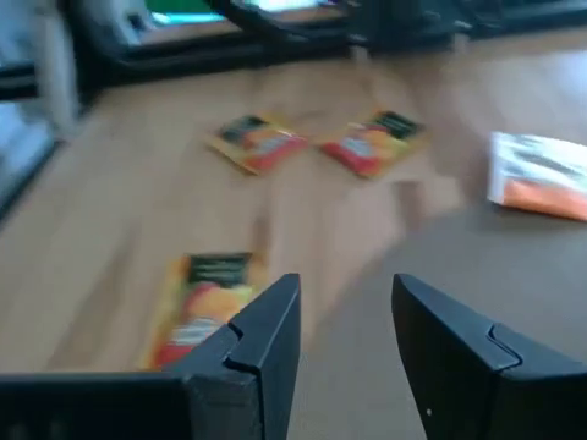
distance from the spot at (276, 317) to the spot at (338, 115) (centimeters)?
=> 31.5
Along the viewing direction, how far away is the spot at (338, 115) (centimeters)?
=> 36.6
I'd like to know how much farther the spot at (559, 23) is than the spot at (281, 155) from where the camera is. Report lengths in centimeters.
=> 7.5
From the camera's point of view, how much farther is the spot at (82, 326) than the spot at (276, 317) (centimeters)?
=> 17.1
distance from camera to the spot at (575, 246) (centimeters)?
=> 22.4
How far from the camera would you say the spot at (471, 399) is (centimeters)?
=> 6.2
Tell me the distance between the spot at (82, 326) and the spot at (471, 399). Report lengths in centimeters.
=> 24.6
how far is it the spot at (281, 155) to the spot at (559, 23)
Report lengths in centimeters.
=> 34.4
